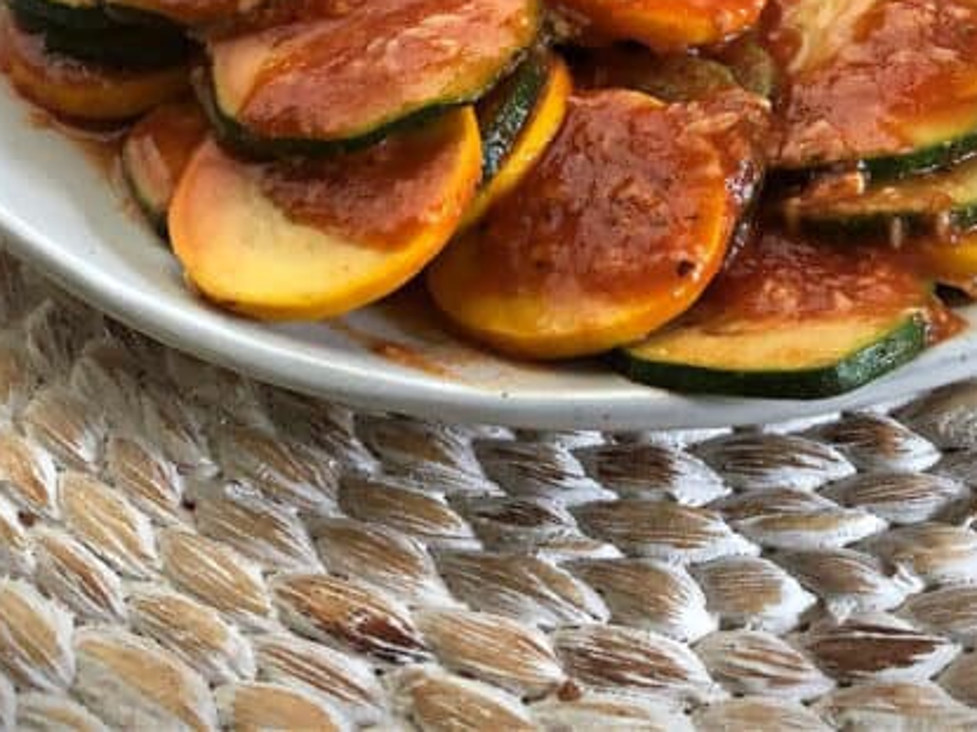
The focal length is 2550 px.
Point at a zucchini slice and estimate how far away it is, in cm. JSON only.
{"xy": [380, 31], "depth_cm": 40.7}
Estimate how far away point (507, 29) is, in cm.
40.5
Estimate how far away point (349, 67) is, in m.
0.402
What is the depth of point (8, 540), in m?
0.390
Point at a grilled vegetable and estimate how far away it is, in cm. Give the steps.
Position in the image: (794, 323)
Endpoints: (613, 358), (935, 297)
Size in pixels = sqrt((935 - 613)^2 + (358 - 297)^2) = 328 px
True size ≈ 5.0 cm
Distance = focal length * true size / size in pixels = 2550 * 5.0 / 328 = 38.9 cm
